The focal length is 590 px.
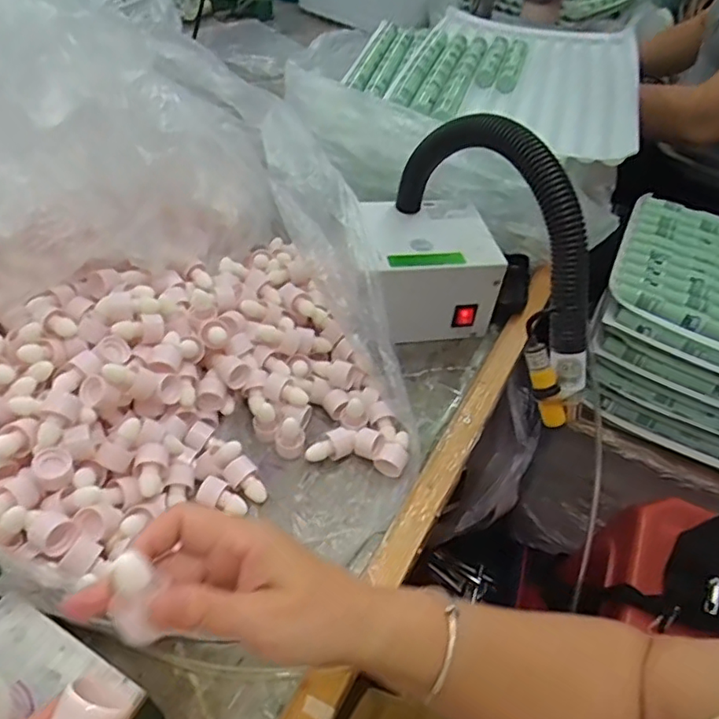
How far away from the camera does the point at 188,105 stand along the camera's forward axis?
0.565 metres

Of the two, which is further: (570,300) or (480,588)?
(480,588)

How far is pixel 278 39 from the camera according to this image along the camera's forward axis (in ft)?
4.292

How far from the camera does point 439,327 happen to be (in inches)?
26.34

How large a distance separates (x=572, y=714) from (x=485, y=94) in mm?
723

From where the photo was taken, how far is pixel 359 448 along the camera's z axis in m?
0.528

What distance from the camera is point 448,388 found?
2.009ft

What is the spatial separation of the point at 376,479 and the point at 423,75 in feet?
1.799

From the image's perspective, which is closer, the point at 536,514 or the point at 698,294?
the point at 698,294

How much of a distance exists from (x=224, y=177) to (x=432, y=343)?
0.282m

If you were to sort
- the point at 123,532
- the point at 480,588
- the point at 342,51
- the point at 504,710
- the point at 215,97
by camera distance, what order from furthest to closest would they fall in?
the point at 480,588, the point at 342,51, the point at 215,97, the point at 123,532, the point at 504,710

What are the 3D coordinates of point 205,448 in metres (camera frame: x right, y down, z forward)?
(-0.135, 0.079, 0.517)

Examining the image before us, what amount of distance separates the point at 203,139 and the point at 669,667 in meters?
0.569

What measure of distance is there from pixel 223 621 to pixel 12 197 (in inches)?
15.04

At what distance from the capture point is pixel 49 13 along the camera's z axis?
0.382m

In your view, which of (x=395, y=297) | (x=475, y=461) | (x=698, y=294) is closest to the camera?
(x=395, y=297)

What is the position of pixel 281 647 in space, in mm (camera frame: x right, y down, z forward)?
(-36, 133, 271)

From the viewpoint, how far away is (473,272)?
1.978ft

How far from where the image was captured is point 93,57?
39.9 cm

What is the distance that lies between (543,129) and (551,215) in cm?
45.1

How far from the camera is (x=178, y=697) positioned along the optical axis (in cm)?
39.4

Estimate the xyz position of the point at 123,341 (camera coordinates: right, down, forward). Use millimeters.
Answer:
(-201, -16, 501)
